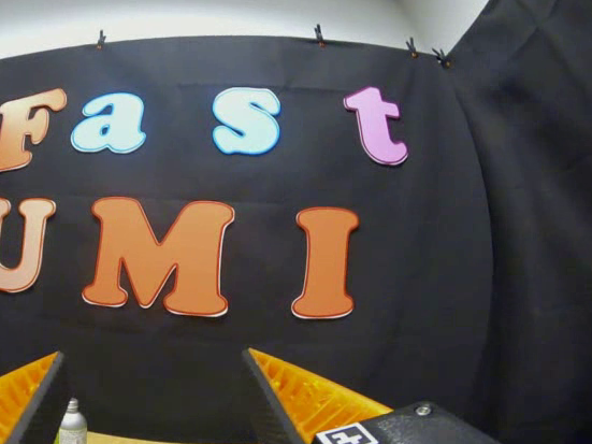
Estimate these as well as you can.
Of the pair the small green bottle at pixel 71,437 and point 152,90, the one farther out is point 152,90.
The difference in camera distance, point 15,2 minus point 185,340, is 43.1 cm.
Seen from the camera, point 272,321 lies at a depth of 80.6 cm.
